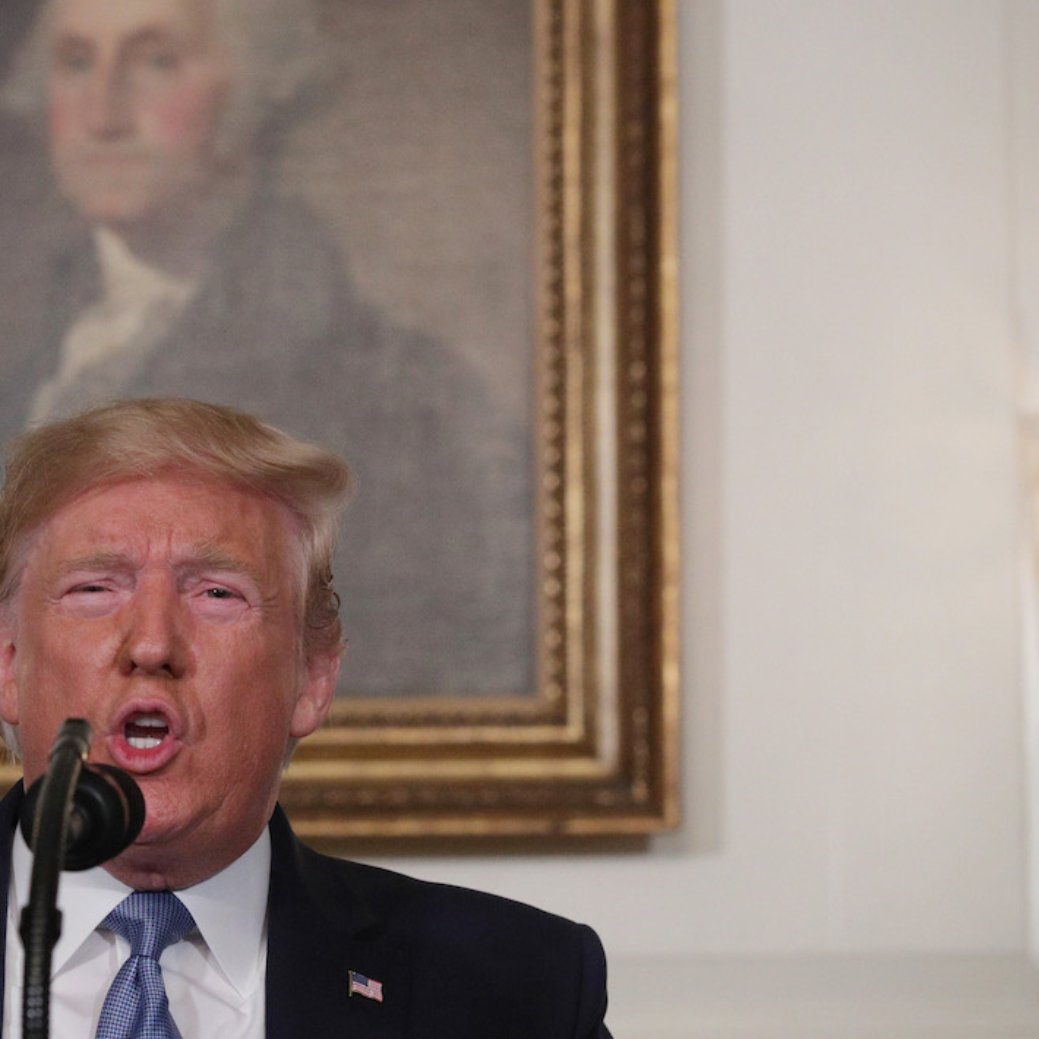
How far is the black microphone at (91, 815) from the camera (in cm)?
419.2
